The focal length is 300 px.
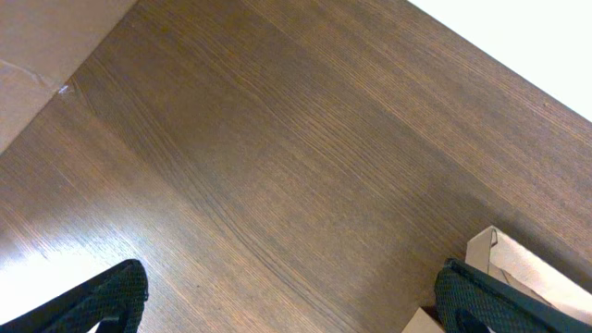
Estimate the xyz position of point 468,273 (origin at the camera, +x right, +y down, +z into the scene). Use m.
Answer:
(0.046, 0.029, 0.080)

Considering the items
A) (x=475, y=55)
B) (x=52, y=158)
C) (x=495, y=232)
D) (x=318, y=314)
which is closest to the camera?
(x=495, y=232)

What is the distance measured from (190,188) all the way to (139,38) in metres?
0.255

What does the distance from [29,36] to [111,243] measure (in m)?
0.296

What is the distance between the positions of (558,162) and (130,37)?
63.8 centimetres

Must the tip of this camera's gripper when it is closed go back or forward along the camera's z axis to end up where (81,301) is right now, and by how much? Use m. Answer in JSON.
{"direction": "back", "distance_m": 0.028}

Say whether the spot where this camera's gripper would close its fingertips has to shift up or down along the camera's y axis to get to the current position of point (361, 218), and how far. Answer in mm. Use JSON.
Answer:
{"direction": "down", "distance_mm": 35}

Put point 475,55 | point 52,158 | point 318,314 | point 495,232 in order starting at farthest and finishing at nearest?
point 52,158
point 475,55
point 318,314
point 495,232

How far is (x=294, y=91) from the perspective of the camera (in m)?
0.432

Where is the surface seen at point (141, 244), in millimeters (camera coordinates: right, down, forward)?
(-219, 109, 421)

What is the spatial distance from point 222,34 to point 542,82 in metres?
0.453

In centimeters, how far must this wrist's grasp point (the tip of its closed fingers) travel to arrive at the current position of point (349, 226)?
31.5

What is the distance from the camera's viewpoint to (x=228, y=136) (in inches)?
16.99

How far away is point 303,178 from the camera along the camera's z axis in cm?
41.3

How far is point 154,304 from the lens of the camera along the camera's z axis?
0.408 m

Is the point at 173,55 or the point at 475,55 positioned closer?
the point at 475,55

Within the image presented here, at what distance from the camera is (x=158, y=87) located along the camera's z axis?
0.453 m

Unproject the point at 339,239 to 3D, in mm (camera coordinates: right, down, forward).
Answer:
(56, 95, 397)

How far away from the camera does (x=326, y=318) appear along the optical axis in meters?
0.385

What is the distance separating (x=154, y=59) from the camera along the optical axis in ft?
1.511

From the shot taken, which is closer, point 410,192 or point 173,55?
point 410,192

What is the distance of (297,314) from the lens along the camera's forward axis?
389mm

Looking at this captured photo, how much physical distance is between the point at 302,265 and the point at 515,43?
0.394 meters

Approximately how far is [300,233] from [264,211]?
0.058 metres

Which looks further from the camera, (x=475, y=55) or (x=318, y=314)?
(x=475, y=55)

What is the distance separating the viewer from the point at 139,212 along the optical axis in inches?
16.87

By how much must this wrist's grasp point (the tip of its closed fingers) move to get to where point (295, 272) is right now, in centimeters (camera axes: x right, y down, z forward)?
(-0.1, 10.5, 30.1)
